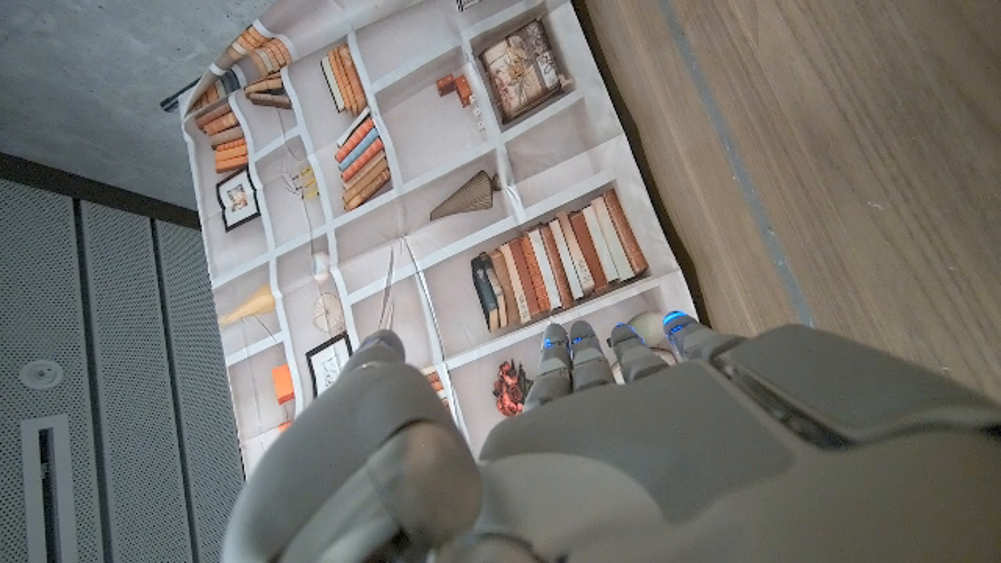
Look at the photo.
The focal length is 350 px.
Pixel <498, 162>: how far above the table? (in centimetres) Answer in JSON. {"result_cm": 21.6}
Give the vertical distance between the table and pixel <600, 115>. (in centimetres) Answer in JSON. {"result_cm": 4.1}
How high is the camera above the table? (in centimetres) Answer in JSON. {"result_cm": 15.9}
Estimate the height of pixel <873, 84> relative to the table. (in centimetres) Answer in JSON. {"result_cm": 0.0}
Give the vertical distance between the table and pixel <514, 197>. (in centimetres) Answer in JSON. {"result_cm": 20.7}
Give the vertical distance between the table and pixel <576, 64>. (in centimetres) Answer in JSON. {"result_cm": 4.6}
